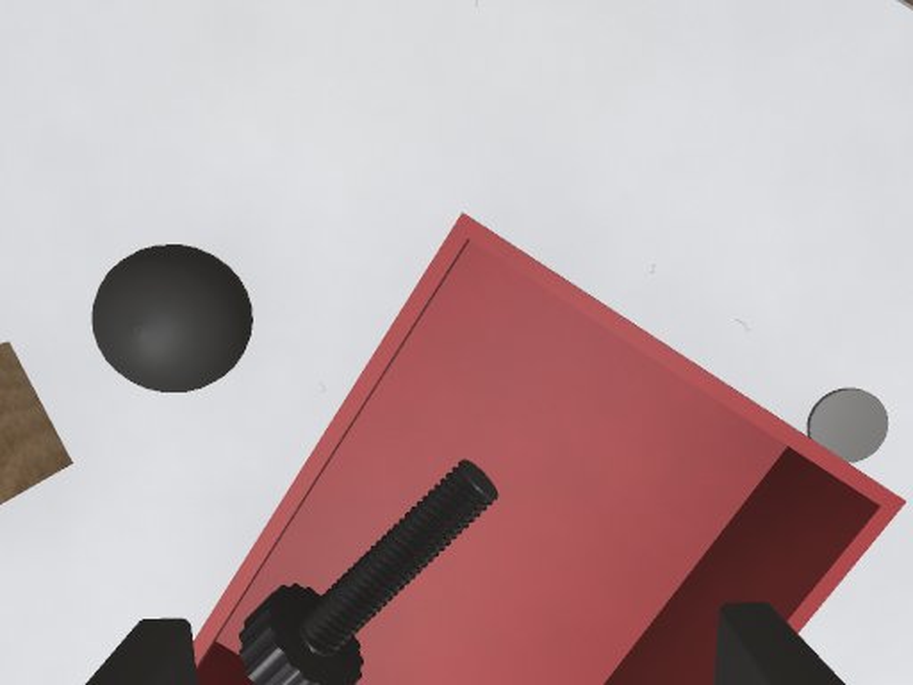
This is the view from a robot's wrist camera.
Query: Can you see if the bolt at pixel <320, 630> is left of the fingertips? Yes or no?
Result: Yes
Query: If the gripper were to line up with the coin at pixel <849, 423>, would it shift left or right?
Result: right
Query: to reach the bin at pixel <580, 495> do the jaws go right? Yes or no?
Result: Yes
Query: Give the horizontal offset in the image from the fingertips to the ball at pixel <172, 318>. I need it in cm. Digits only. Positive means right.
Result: -7.3
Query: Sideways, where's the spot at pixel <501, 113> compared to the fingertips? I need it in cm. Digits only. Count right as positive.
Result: +1.5
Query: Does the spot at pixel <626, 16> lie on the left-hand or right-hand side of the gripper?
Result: right
